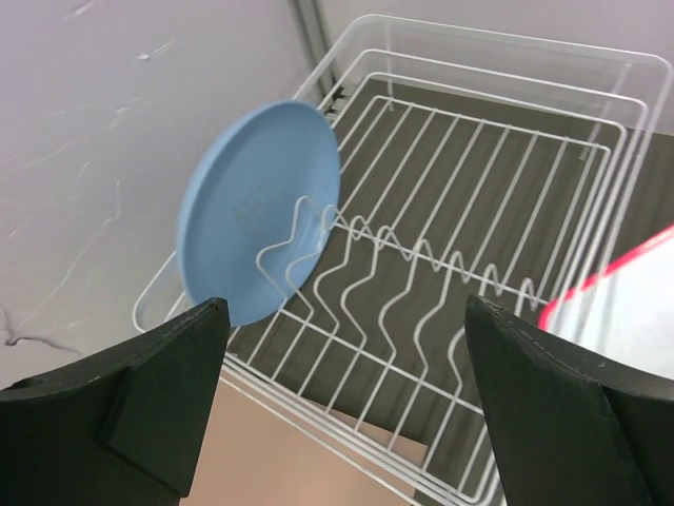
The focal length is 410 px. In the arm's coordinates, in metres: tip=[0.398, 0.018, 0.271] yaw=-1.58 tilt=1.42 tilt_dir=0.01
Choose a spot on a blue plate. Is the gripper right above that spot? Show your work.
Blue plate: pixel (277, 157)
Where the gripper would land: (390, 420)
Gap right in the picture: about -0.079 m
Gap up in the picture: about 0.195 m
Picture right, in the arm's axes = (cos(yaw), sin(yaw)) = (cos(-1.58), sin(-1.58)) = (-0.009, -1.000)
Picture up, in the arm's axes = (-sin(yaw), cos(yaw)) = (1.000, -0.009)
Move = gap right * picture right + gap up * picture up = -0.079 * (-0.009, -1.000) + 0.195 * (1.000, -0.009) = (0.196, 0.077) m
New position = tip + move = (0.398, 0.018) + (0.196, 0.077) = (0.594, 0.095) m
Distance to move = sqrt(0.196^2 + 0.077^2) = 0.211 m
Lined up (within 0.02 m)? 0.211 >= 0.02, so no
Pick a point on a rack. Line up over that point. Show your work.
Rack: pixel (492, 148)
Where the gripper would land: (390, 420)
Gap right in the picture: about 0.131 m
Gap up in the picture: about 0.283 m
Picture right, in the arm's axes = (cos(yaw), sin(yaw)) = (cos(-1.58), sin(-1.58)) = (-0.009, -1.000)
Picture up, in the arm's axes = (-sin(yaw), cos(yaw)) = (1.000, -0.009)
Move = gap right * picture right + gap up * picture up = 0.131 * (-0.009, -1.000) + 0.283 * (1.000, -0.009) = (0.282, -0.134) m
New position = tip + move = (0.398, 0.018) + (0.282, -0.134) = (0.680, -0.116) m
Distance to move = sqrt(0.282^2 + (-0.134)^2) = 0.312 m
Lined up already (within 0.02 m)? 0.312 >= 0.02, so no
